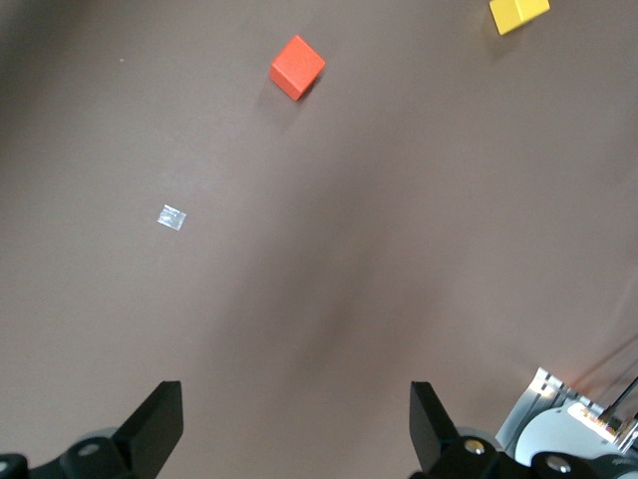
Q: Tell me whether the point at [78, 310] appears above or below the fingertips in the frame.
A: In the frame, the point at [78, 310] is above the fingertips.
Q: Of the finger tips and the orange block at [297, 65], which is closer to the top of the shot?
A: The orange block at [297, 65] is closer to the top edge than the finger tips.
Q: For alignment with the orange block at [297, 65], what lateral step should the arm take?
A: That's 0.8 inches to the left.
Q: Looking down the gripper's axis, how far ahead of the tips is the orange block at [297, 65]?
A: 12.7 inches in the pointing direction.
